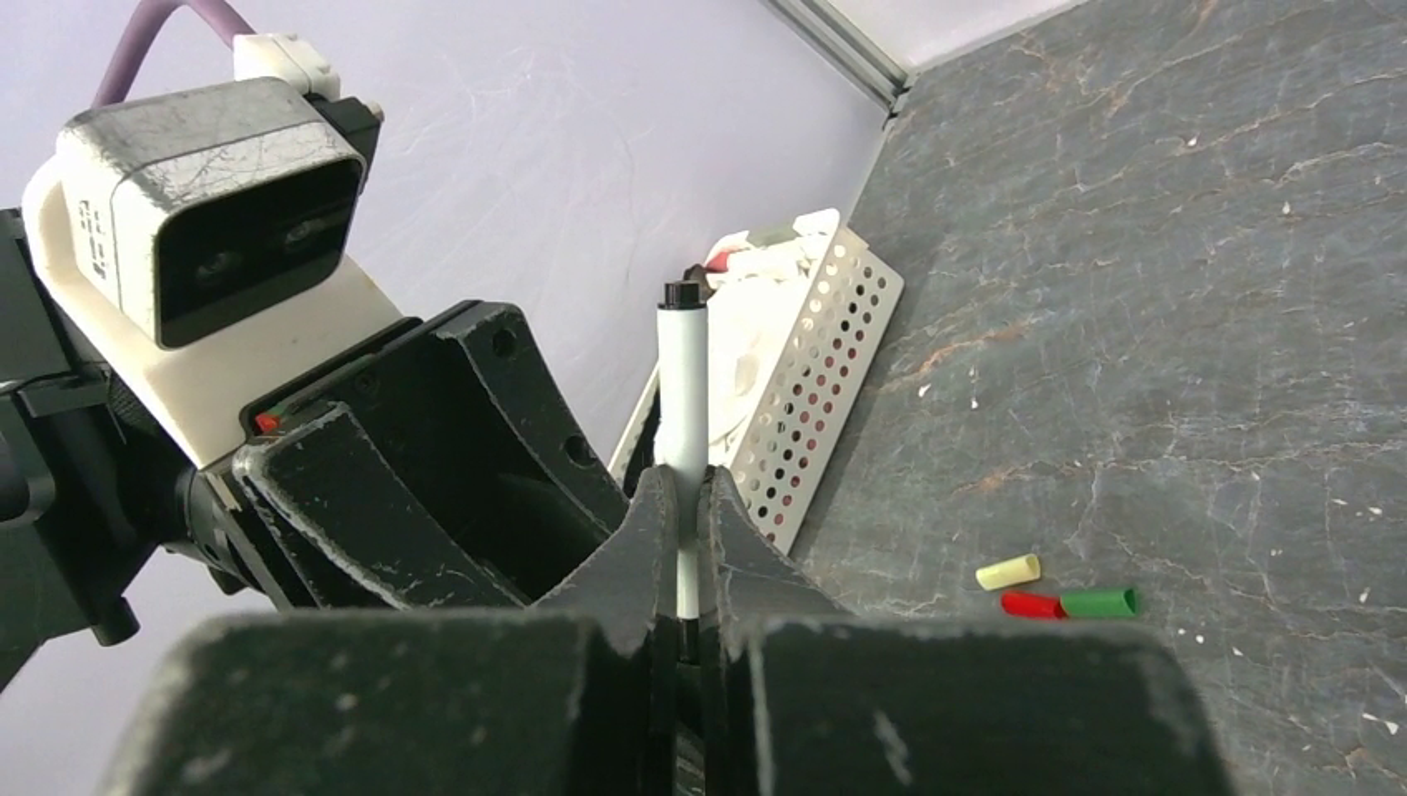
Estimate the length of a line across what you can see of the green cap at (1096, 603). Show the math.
Real size: about 3.1 cm
Edge pixels: (1061, 605), (1135, 602)
Size in the image = sqrt((1135 - 1061)^2 + (605 - 602)^2) = 74 px
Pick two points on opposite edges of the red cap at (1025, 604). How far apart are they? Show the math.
Real size: about 3.0 cm
Edge pixels: (1000, 601), (1062, 610)
Size in the image = sqrt((1062 - 1000)^2 + (610 - 601)^2) = 63 px
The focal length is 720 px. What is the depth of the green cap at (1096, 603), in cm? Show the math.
Depth = focal length * real size / size in the image = 720 * 3.1 / 74 = 30.2 cm
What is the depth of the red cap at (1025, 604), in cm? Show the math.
Depth = focal length * real size / size in the image = 720 * 3.0 / 63 = 34.3 cm
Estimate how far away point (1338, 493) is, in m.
0.273
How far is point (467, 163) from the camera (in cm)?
59.5
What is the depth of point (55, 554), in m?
0.189
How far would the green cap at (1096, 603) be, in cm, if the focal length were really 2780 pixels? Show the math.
Depth = focal length * real size / size in the image = 2780 * 3.1 / 74 = 116.5 cm
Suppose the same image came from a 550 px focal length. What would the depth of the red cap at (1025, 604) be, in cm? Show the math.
Depth = focal length * real size / size in the image = 550 * 3.0 / 63 = 26.2 cm
